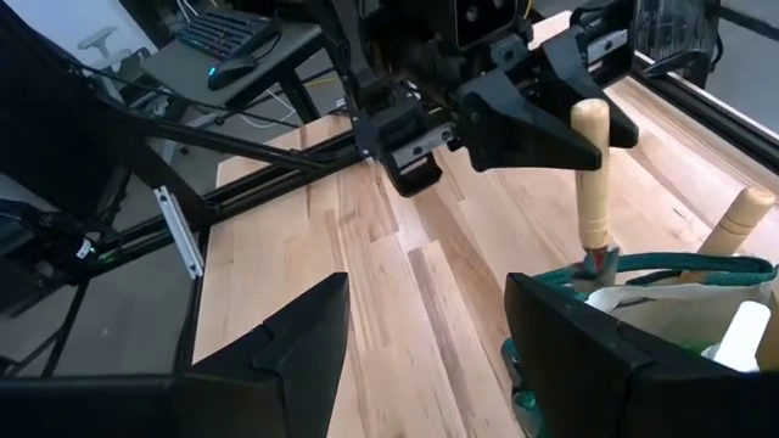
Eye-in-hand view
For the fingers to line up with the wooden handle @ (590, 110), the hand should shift 80mm right.
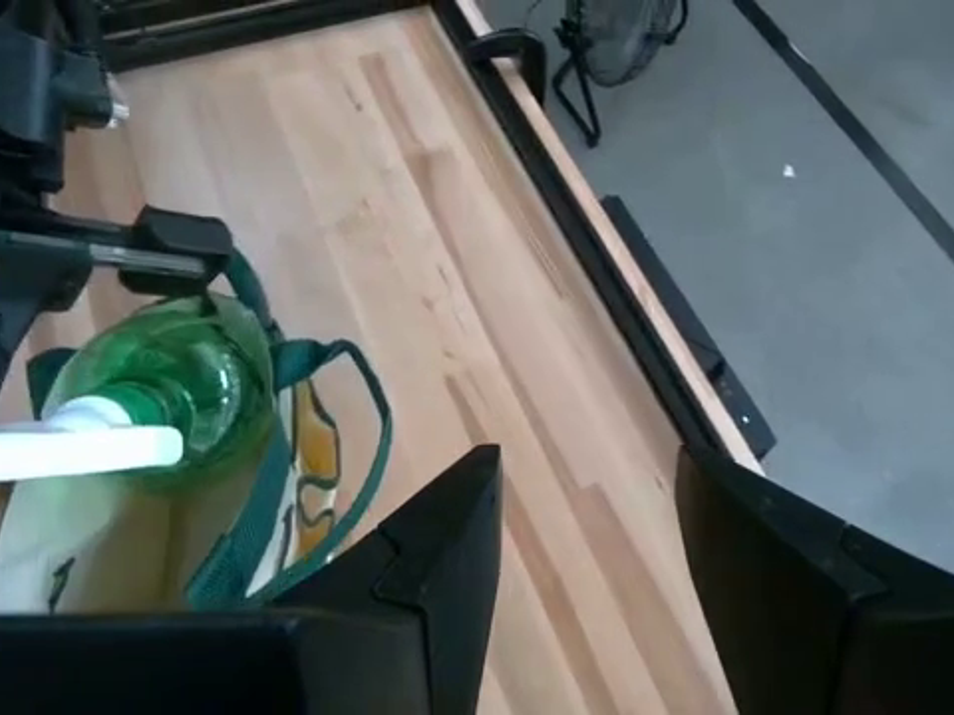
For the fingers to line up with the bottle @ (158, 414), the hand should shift 160mm left.
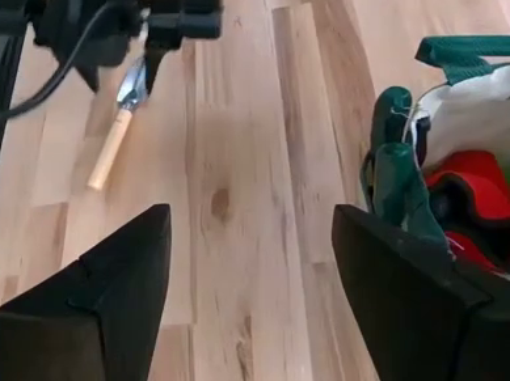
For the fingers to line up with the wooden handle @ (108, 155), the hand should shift 120mm left.
